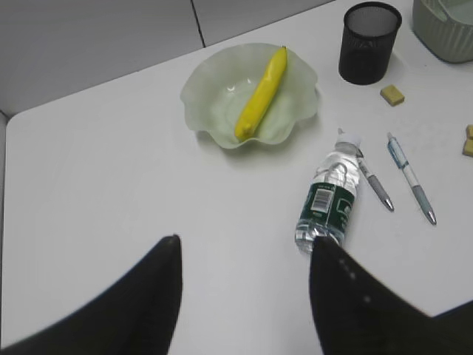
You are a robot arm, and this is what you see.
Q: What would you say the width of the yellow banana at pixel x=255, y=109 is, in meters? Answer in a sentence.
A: The yellow banana at pixel x=255, y=109 has a width of 0.030 m.
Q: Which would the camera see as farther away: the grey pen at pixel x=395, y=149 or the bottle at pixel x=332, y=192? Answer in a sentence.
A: Comparing the bottle at pixel x=332, y=192 and the grey pen at pixel x=395, y=149, the more distant object is the grey pen.
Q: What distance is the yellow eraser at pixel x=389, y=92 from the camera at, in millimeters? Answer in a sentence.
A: The yellow eraser at pixel x=389, y=92 appears at a camera distance of 576 mm.
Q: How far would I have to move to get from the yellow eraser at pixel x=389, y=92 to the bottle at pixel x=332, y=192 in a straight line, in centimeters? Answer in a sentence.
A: The segment joining the yellow eraser at pixel x=389, y=92 and the bottle at pixel x=332, y=192 has a length of 22.6 cm.
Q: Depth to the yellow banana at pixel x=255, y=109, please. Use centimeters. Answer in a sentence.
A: From the lens, the yellow banana at pixel x=255, y=109 is about 56.5 cm away.
